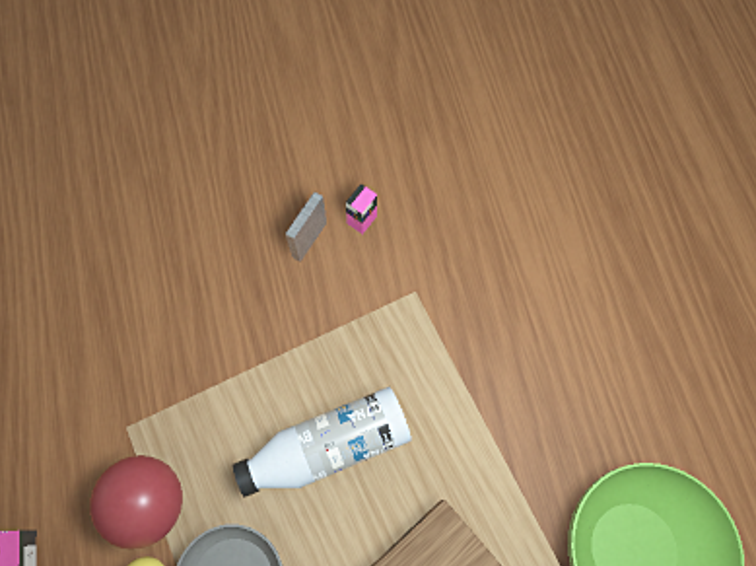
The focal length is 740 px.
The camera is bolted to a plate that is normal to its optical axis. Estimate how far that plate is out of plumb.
73°.
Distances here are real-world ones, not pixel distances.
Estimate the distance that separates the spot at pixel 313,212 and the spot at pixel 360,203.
4.5 centimeters.
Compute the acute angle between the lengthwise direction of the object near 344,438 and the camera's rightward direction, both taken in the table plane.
22°.
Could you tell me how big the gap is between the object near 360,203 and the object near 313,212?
2.1 centimeters.
